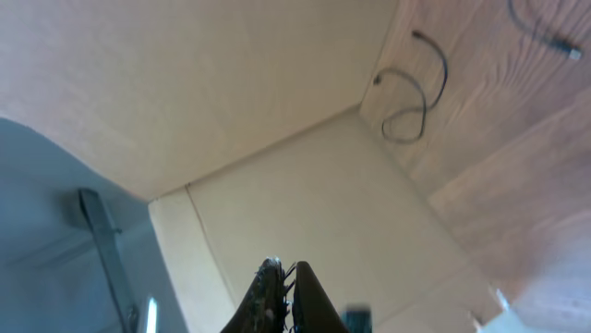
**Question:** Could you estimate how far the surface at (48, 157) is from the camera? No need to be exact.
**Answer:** 296 centimeters

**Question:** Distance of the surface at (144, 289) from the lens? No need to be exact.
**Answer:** 344 centimeters

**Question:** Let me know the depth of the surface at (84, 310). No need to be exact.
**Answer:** 335 centimeters

